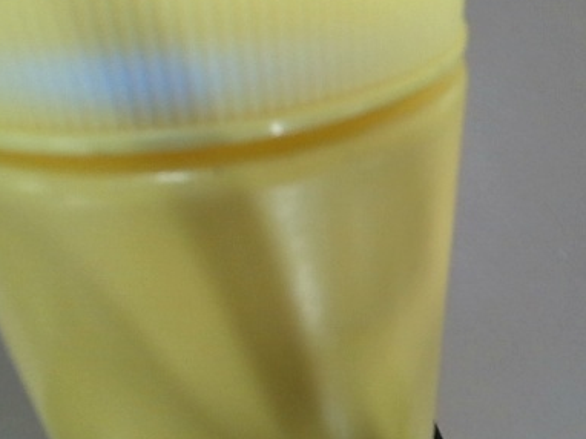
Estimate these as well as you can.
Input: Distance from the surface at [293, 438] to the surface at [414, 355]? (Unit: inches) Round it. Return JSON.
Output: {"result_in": 5}
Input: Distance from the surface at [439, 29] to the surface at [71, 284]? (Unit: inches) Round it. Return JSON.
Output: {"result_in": 11}
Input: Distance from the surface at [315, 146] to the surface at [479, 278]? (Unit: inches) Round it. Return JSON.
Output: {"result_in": 12}
